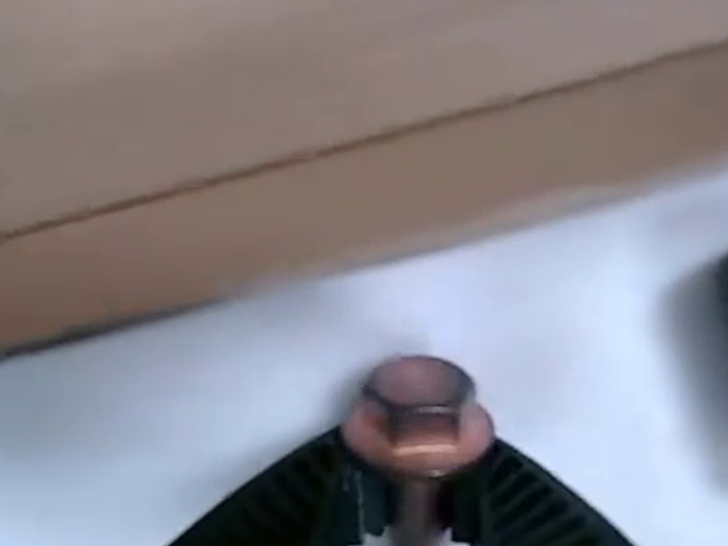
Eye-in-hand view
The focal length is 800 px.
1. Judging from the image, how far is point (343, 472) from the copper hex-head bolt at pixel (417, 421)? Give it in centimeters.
1.3 centimeters
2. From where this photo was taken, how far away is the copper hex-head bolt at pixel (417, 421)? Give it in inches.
4.3 inches
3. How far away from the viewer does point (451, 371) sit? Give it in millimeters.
121 millimeters
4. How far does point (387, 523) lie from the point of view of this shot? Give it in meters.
0.120 meters
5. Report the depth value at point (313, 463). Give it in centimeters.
11.5 centimeters
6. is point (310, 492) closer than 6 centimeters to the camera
no
